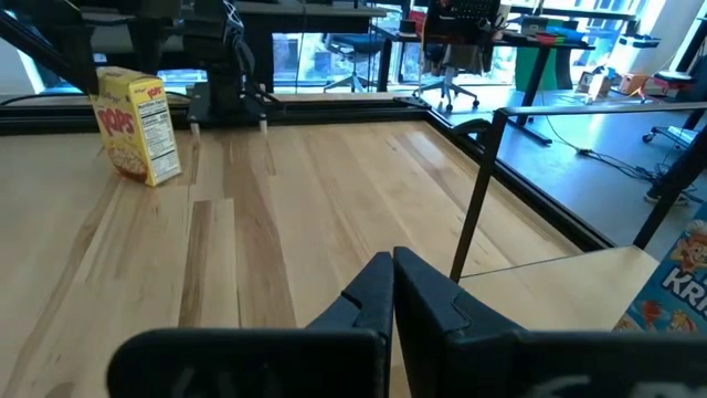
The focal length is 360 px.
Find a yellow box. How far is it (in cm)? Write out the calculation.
Location: (130, 108)
Endpoints: (120, 68), (152, 185)
Apparent size = √((152 − 120)² + (185 − 68)²) = 121 px
Physical size ≈ 13.3 cm
Distance from the camera = focal length × physical size ÷ apparent size = 360 × 13.3 ÷ 121 = 39.6 cm
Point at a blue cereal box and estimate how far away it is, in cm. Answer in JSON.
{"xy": [668, 305], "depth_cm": 18.0}
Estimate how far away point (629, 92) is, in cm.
433.2
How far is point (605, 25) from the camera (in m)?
4.149
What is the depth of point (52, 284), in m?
0.296
